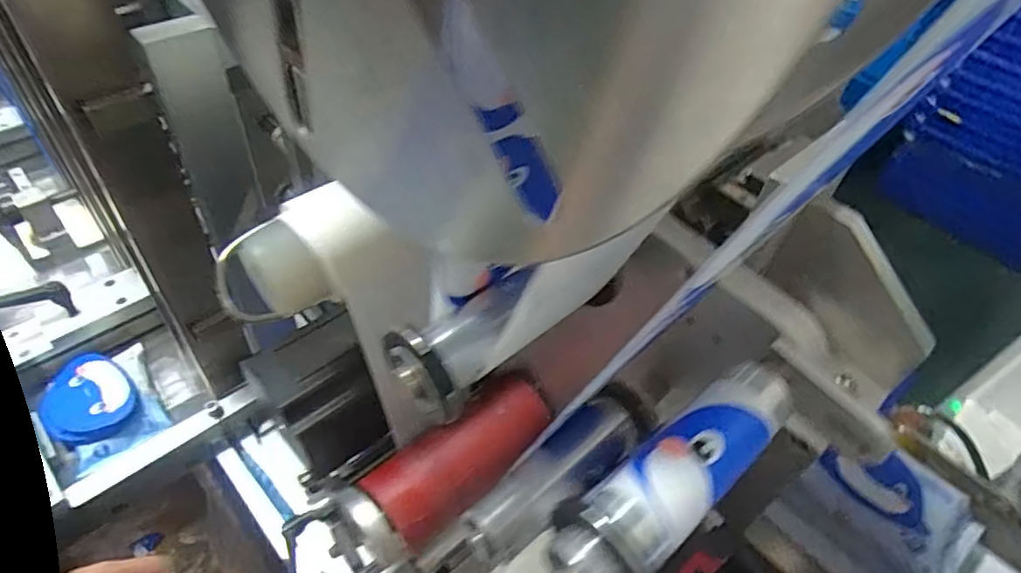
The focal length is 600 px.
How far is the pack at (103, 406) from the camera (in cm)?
58.0
